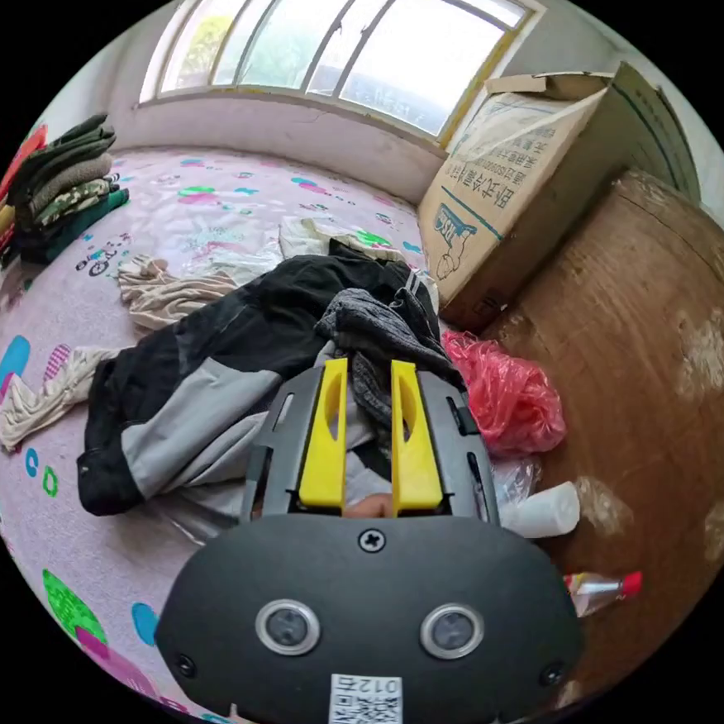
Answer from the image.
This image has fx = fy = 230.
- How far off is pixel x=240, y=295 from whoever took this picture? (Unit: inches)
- Approximately 11.5 inches.
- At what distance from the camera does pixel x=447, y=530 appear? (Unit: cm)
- Approximately 4.4 centimeters.
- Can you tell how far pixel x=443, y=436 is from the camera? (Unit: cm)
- Approximately 7.5 centimeters.
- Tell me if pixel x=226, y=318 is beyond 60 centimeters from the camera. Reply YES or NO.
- NO.
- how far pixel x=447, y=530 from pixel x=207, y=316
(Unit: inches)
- Approximately 12.6 inches.
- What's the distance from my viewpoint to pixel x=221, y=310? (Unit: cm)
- Approximately 26.9 centimeters.
